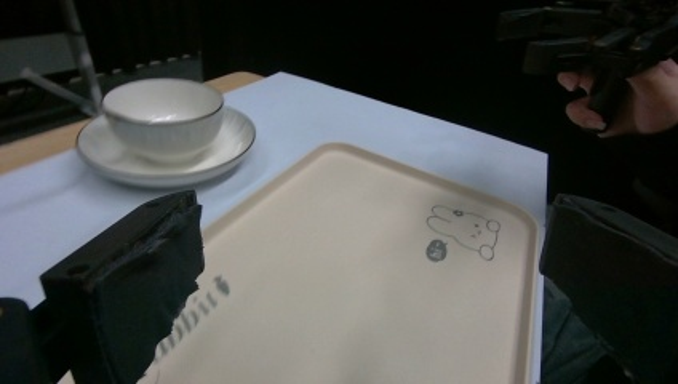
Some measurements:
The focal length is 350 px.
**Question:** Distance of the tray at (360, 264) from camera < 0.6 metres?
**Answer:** Yes

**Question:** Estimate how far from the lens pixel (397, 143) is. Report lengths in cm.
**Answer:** 50.3

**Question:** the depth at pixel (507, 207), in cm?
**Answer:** 38.9

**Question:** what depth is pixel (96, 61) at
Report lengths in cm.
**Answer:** 201.6

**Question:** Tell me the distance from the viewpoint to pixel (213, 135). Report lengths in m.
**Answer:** 0.369

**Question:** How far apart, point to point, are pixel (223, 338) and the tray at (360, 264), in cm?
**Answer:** 12.4

